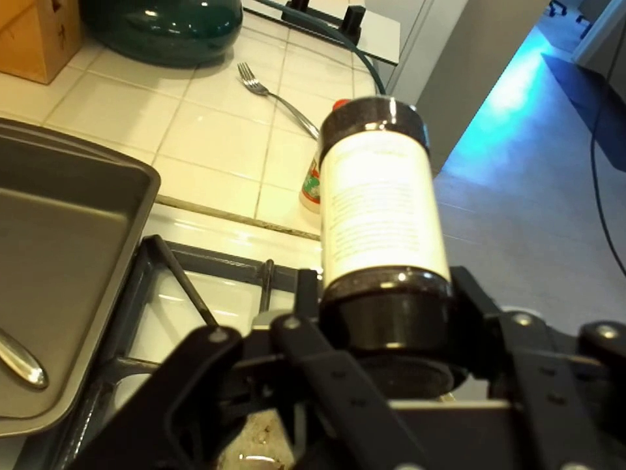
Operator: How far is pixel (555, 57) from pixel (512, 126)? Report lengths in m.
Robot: 1.81
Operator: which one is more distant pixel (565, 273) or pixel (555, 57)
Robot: pixel (555, 57)
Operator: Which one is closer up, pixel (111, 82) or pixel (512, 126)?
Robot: pixel (111, 82)
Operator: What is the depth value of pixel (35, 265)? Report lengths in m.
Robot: 0.35
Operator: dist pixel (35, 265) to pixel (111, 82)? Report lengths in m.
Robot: 0.29
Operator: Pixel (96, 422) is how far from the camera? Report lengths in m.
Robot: 0.31
